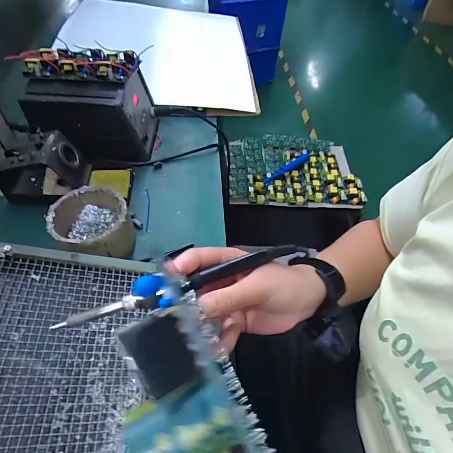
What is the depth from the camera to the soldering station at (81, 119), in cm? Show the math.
Opposite edges: (24, 114), (154, 105)
Physical size across the view: about 20.8 cm
Apparent size = sqrt((154 - 24)^2 + (114 - 105)^2) = 130 px
Focal length: about 310 px
Distance from the camera = focal length * physical size / apparent size = 310 * 20.8 / 130 = 49.6 cm
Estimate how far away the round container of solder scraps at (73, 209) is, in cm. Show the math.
Opposite edges: (46, 229), (136, 229)
Physical size across the view: about 10.9 cm
Apparent size = 136 - 46 = 90 px
Distance from the camera = focal length * physical size / apparent size = 310 * 10.9 / 90 = 37.5 cm
